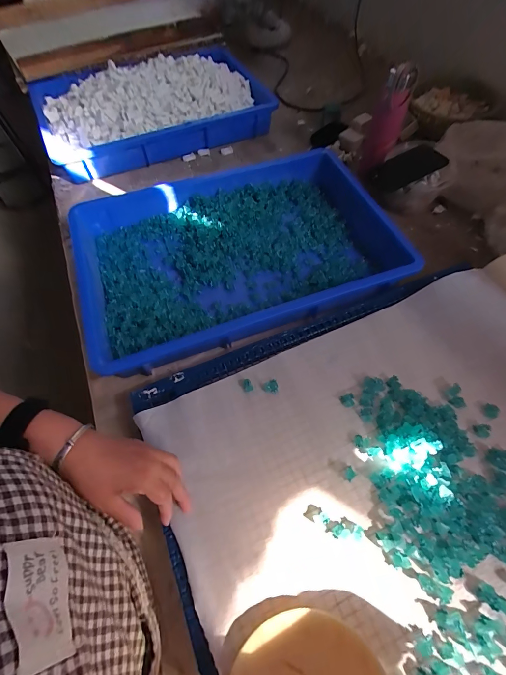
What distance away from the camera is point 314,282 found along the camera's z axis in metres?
0.601

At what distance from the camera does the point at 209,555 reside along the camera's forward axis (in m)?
0.360

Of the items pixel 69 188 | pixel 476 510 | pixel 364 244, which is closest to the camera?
pixel 476 510

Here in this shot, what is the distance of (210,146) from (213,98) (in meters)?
0.117

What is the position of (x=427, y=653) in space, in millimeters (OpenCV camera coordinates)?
(181, 329, 330)

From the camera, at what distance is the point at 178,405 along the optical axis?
444mm

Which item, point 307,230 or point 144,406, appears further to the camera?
point 307,230

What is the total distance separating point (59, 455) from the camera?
0.310 metres

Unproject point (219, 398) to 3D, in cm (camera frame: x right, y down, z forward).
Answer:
(-4.7, 8.7, 45.2)

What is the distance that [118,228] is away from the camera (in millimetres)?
690

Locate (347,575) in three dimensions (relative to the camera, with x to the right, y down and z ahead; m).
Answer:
(0.107, 0.269, 0.359)

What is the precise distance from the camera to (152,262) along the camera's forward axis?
0.660 metres

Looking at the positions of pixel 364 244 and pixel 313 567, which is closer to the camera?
pixel 313 567

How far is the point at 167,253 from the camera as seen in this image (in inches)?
26.74

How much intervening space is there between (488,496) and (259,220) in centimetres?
61.4

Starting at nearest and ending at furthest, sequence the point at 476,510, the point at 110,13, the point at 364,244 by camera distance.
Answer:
the point at 476,510, the point at 364,244, the point at 110,13

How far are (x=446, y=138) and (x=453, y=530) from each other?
0.773 m

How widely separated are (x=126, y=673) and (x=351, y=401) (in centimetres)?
34.9

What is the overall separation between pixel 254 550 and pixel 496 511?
0.974ft

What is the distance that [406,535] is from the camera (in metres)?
0.372

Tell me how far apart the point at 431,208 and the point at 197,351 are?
60.8 centimetres

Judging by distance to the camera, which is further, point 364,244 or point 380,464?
point 364,244

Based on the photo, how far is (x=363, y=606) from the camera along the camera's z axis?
348 millimetres
